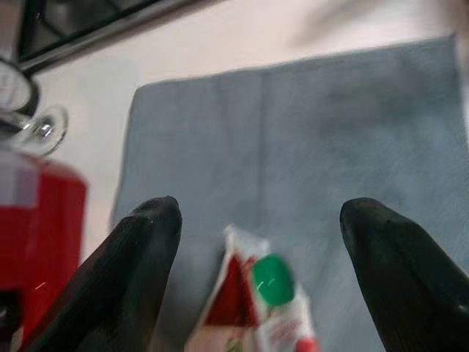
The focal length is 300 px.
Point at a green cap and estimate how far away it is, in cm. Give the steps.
Location: (273, 280)
Edge pixels: (261, 258), (284, 304)
Size in pixels = sqrt((284 - 261)**2 + (304 - 258)**2) = 51 px
Actual size ~ 3.0 cm
Distance from the camera = focal length * actual size / size in pixels = 300 * 3.0 / 51 = 17.6 cm
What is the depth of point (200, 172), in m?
0.261
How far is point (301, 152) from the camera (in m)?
0.226
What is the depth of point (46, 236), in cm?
27.0
